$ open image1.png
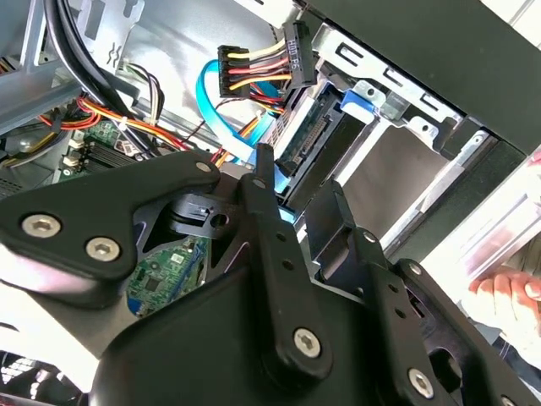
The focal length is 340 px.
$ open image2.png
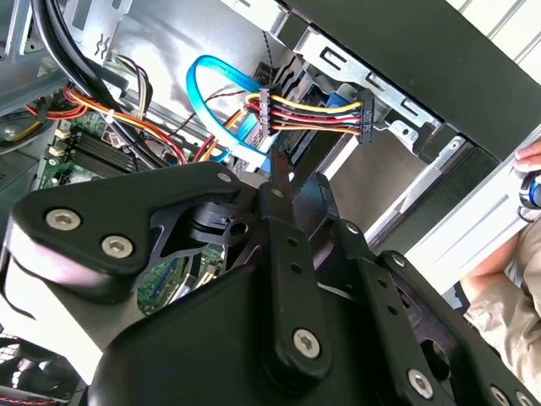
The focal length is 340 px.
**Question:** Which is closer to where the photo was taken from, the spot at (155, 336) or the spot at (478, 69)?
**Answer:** The spot at (155, 336).

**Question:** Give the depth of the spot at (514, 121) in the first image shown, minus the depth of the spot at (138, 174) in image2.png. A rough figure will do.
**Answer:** 63 mm.

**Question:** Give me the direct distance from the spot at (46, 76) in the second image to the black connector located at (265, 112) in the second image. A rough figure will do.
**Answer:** 193 mm.

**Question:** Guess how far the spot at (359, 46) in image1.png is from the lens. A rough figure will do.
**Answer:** 141 mm.

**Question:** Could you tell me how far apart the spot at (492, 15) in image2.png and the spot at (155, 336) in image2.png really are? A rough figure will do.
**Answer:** 371 mm.

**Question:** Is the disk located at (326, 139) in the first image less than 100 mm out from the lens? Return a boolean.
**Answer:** False

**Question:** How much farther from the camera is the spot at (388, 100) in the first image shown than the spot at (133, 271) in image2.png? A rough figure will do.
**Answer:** 99 mm.

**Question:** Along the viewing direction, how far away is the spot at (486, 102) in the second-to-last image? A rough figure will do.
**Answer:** 150 mm.

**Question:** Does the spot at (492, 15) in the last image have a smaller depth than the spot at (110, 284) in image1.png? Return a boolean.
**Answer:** False

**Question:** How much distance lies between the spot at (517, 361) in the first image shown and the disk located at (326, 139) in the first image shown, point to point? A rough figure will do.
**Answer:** 554 mm.

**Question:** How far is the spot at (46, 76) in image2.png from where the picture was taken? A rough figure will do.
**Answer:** 249 mm.

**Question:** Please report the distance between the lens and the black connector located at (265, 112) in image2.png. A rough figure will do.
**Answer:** 165 mm.

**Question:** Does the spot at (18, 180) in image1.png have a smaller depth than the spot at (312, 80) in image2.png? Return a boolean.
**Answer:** False

